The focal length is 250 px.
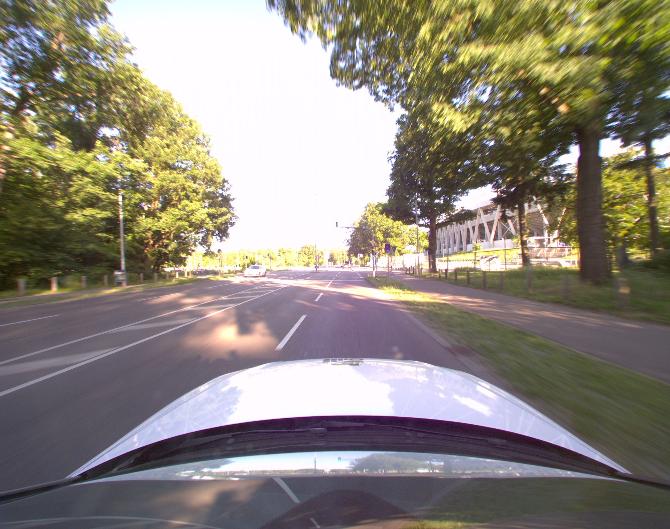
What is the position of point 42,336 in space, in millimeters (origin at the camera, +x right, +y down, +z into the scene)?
(-6372, 1563, 5364)

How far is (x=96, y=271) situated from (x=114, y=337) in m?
18.4

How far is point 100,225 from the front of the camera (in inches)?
830

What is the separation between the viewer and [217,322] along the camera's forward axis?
6.61 metres

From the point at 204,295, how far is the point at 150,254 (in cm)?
1883

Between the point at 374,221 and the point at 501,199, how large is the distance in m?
48.7

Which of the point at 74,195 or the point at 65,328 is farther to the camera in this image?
the point at 74,195

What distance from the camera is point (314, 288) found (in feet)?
51.5

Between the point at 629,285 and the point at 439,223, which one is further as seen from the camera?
the point at 439,223

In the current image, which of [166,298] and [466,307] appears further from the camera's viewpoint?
[166,298]

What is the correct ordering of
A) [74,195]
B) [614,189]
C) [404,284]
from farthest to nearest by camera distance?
1. [614,189]
2. [74,195]
3. [404,284]

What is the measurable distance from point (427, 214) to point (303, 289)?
18.5 meters

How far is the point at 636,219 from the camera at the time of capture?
2420 cm

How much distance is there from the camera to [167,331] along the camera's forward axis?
5.67 m

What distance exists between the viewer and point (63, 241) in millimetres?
17233

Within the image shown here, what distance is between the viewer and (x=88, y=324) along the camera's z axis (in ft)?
21.5

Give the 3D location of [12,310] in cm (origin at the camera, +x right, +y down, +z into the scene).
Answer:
(-1091, 156, 835)

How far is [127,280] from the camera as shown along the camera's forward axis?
20.1m

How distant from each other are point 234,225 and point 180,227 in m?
8.04

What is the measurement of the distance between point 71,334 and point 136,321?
1.36 meters

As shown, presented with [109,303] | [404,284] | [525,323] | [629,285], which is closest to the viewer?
[525,323]

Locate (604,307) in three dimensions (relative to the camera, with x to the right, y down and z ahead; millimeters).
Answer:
(7257, 1214, 6875)

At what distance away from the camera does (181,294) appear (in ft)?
41.4
